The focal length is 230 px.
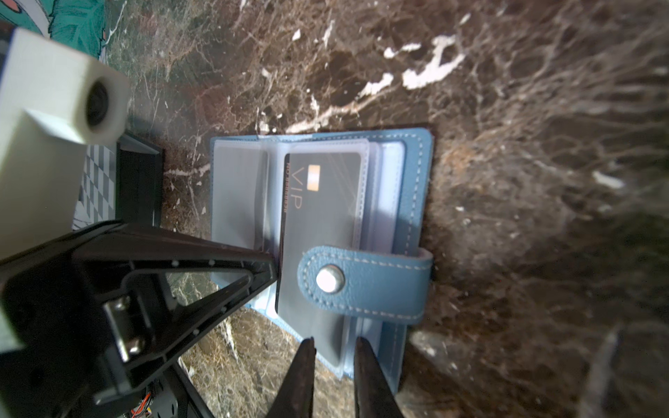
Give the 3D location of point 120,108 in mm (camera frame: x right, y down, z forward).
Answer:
(-99, -48, 110)

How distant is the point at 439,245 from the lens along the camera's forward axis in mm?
87

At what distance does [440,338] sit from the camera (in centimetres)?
8.8

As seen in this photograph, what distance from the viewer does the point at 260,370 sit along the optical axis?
0.160m

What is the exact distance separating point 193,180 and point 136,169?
8.5 cm

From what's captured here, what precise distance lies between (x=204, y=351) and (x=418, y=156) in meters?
0.235

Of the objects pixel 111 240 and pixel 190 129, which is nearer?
pixel 111 240

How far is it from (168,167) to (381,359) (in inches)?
10.37

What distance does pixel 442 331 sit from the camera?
88 millimetres

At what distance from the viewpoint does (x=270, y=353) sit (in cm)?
15.2

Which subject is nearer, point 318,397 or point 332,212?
point 332,212

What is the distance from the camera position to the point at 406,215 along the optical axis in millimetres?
88

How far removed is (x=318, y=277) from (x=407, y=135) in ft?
0.190

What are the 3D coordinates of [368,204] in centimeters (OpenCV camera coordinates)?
(1.4, -0.5, 9.3)

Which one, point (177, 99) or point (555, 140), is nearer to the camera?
point (555, 140)

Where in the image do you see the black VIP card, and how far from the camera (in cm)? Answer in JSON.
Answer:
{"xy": [326, 202], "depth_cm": 10.5}

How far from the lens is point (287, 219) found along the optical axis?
0.409 feet

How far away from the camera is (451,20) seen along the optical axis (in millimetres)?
82

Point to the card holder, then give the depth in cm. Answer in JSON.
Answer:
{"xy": [417, 182], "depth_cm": 8.5}
